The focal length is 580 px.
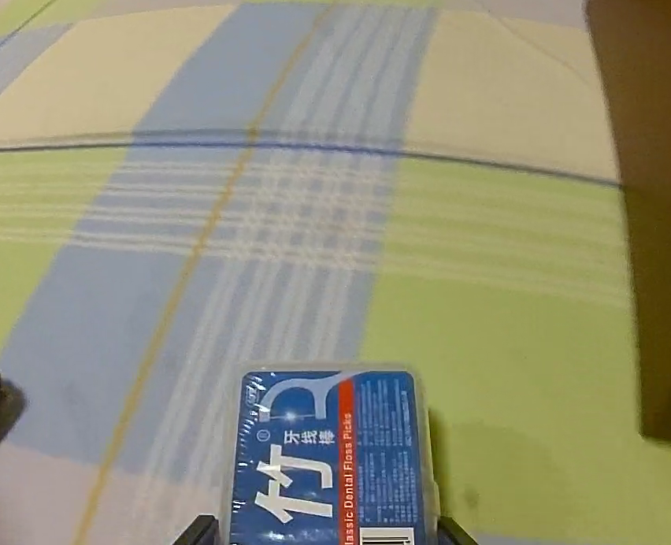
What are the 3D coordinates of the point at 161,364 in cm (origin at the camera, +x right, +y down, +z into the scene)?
(-6.4, 3.2, 20.7)

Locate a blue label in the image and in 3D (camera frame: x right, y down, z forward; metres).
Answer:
(331, 506), at (-0.001, 0.051, 0.122)

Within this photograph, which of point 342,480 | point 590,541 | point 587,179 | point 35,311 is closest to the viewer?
point 342,480

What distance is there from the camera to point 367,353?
205 millimetres

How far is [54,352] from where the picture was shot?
21.5cm

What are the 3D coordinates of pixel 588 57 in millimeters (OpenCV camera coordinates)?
(160, -145, 340)

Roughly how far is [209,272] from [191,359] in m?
0.042

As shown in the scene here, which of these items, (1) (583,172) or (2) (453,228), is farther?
(1) (583,172)

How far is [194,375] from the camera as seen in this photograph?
0.203 metres

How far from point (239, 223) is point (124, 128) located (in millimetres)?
116

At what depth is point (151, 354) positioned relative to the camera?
0.689ft

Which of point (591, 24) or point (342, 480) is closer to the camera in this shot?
point (342, 480)

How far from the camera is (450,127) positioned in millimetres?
291

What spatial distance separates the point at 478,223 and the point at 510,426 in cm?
9.4

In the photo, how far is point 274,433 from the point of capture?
0.445 feet

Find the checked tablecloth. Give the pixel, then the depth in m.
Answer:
[184, 223], 0.257 m

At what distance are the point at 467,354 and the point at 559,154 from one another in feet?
0.430

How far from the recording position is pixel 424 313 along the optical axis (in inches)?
8.48

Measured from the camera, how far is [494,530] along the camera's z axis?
6.24 inches
